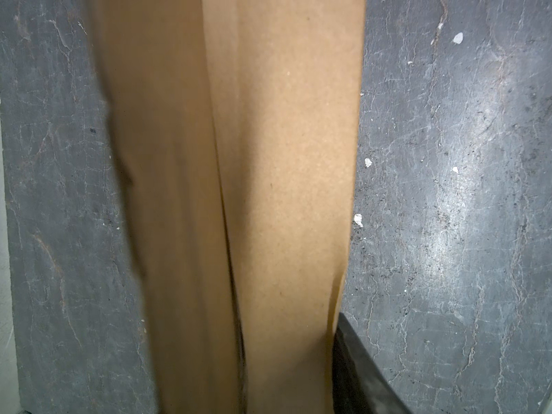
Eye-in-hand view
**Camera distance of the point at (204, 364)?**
About 7.3 cm from the camera.

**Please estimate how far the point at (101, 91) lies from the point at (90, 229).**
~17.3 cm

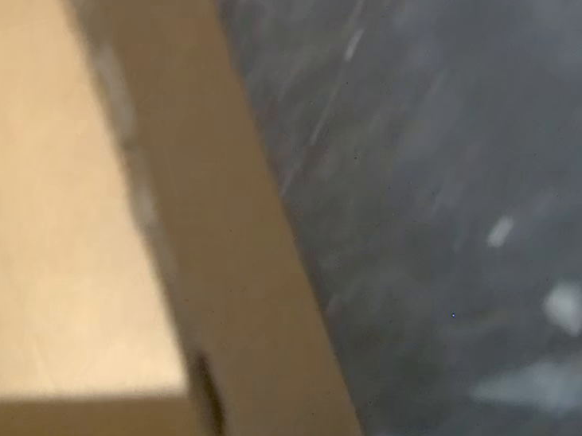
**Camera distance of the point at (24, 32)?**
About 10.7 cm from the camera.

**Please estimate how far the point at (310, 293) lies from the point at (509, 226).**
~3.6 cm

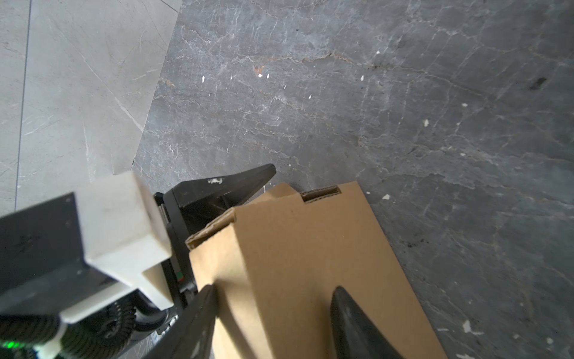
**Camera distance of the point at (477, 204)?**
About 15.8 cm from the camera.

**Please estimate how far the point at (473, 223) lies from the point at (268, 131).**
~22.2 cm

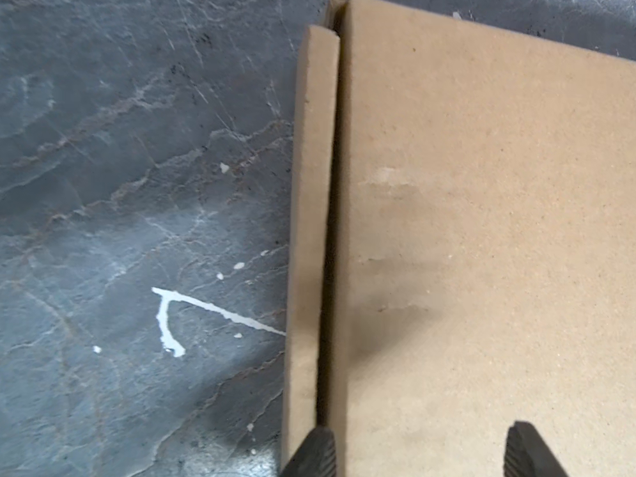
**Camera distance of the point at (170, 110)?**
About 16.2 cm from the camera.

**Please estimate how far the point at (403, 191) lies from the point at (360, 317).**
~3.4 cm

